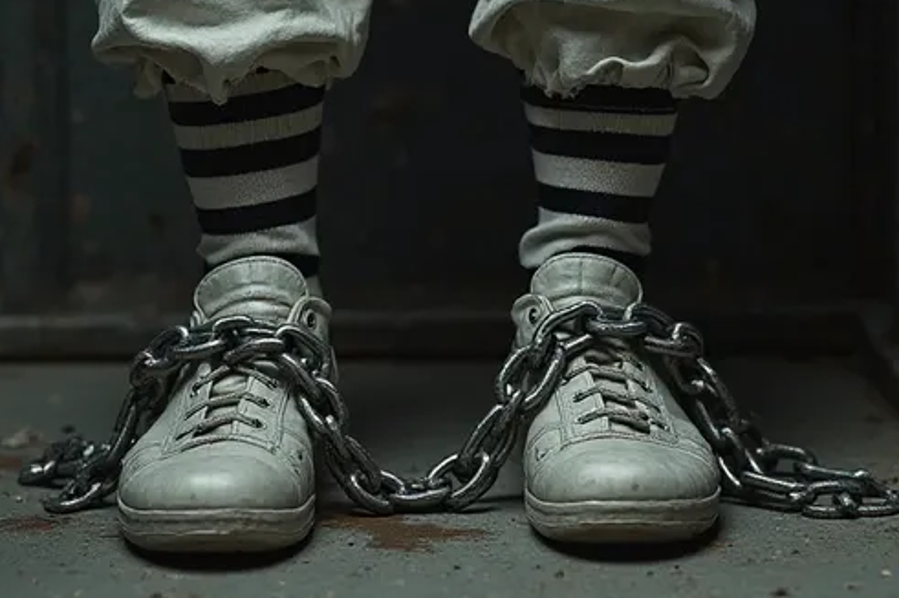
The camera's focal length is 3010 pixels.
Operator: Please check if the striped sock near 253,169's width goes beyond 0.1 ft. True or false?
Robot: True.
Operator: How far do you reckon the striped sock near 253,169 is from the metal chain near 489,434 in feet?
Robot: Approx. 0.7 ft.
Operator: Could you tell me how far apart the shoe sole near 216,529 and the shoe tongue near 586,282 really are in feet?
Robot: Approx. 0.9 ft.
